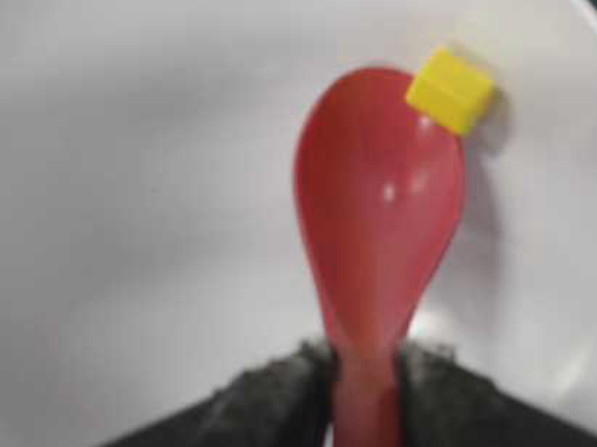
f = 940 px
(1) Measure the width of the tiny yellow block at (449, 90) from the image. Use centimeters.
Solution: about 1.6 centimeters
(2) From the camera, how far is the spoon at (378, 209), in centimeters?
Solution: about 18.5 centimeters
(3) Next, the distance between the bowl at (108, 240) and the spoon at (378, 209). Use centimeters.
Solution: about 7.1 centimeters
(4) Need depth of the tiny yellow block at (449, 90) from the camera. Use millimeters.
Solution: about 195 millimeters
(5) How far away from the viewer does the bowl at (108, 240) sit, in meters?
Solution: about 0.219 meters
